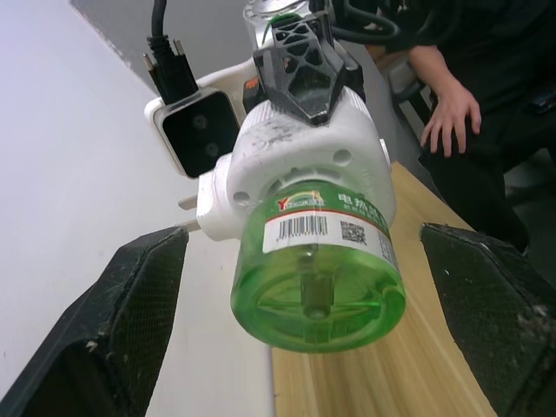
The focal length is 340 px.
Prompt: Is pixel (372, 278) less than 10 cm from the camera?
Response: Yep

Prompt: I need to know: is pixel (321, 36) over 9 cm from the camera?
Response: Yep

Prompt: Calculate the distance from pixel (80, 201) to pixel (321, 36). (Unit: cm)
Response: It's about 29.5 cm.

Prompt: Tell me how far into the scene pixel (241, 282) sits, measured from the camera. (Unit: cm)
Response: 8.6 cm, roughly.

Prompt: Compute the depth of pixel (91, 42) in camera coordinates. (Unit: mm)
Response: The camera is 585 mm from pixel (91, 42).

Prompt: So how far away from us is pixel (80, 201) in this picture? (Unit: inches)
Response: I'd say 13.1 in.

